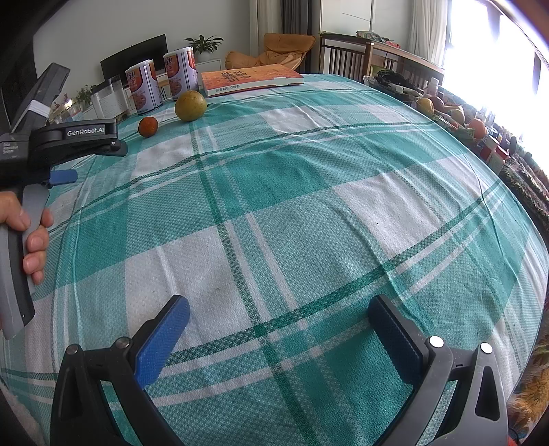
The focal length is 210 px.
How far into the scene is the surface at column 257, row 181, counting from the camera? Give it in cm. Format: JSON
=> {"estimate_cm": 16.9}
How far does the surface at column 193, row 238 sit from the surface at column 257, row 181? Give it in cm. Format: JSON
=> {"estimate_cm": 7.0}
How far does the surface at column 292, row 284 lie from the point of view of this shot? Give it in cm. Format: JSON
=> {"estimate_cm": 11.7}
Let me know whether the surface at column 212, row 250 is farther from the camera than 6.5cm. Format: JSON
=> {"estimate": true}
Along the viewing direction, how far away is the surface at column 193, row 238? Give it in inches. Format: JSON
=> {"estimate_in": 5.4}
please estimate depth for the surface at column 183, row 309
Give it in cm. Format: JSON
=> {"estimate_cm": 9.9}
